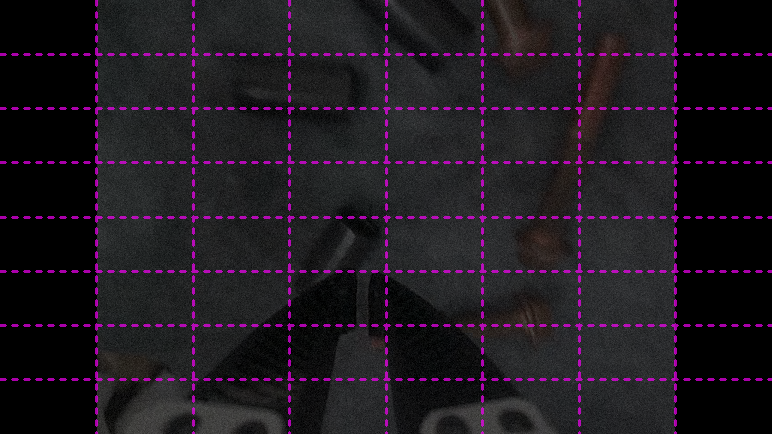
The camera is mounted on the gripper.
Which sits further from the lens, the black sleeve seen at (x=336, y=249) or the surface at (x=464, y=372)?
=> the black sleeve seen at (x=336, y=249)
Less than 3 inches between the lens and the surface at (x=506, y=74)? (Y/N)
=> N
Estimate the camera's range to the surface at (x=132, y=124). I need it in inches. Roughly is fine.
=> roughly 6 inches
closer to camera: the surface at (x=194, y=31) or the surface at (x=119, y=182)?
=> the surface at (x=194, y=31)
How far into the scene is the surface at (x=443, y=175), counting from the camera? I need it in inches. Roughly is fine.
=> roughly 6 inches
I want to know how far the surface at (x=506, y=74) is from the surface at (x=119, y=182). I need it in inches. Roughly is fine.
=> roughly 6 inches
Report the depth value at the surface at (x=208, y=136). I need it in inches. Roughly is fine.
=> roughly 6 inches
